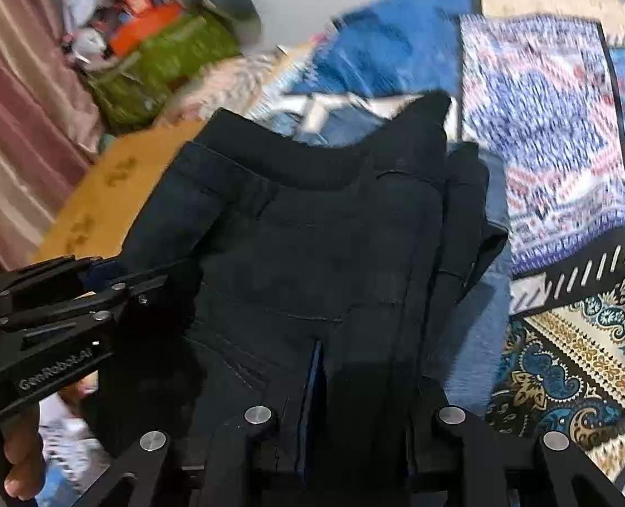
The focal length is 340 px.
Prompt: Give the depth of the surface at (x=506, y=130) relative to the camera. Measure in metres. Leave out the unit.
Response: 0.254

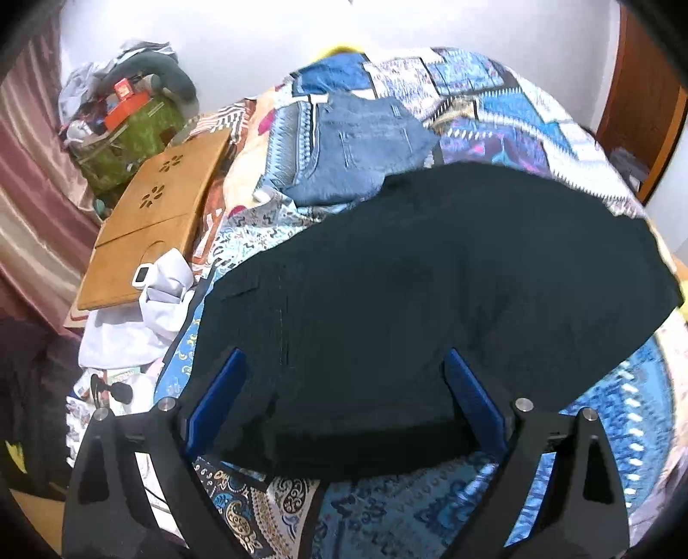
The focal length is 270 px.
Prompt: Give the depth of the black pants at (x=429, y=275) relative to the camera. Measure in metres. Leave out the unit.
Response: 0.170

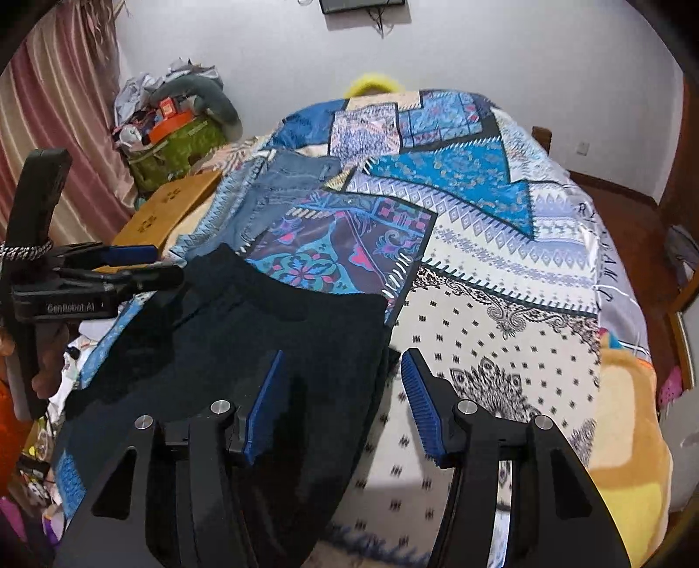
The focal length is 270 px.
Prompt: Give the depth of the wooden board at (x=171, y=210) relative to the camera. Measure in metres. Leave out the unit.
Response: 0.646

